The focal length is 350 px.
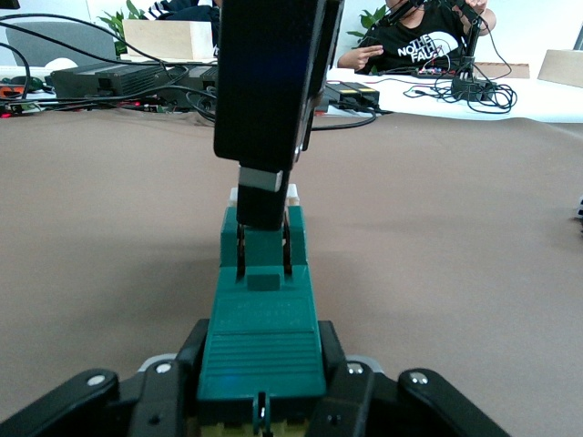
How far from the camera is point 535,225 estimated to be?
276 millimetres

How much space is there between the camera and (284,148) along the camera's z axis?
0.126 metres

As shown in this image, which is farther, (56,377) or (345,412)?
(56,377)

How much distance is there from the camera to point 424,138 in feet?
1.586

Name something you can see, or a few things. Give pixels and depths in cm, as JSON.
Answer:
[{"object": "switch", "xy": [265, 301], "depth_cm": 14.9}]

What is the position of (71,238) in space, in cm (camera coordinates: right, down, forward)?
(-15.5, 1.2, 24.4)

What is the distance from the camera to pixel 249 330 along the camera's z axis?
0.444ft

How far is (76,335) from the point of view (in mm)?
170

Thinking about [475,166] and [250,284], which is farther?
[475,166]

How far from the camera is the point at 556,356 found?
0.165 metres

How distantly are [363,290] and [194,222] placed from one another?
0.138m

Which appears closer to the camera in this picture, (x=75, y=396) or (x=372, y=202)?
(x=75, y=396)

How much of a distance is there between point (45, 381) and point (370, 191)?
0.267 meters

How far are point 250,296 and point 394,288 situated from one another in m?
0.095

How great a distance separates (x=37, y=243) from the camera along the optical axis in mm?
237

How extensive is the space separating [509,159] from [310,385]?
0.409 metres

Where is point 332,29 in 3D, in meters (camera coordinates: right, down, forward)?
(0.017, -0.083, 0.151)

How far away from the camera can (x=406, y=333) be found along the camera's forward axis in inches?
6.90
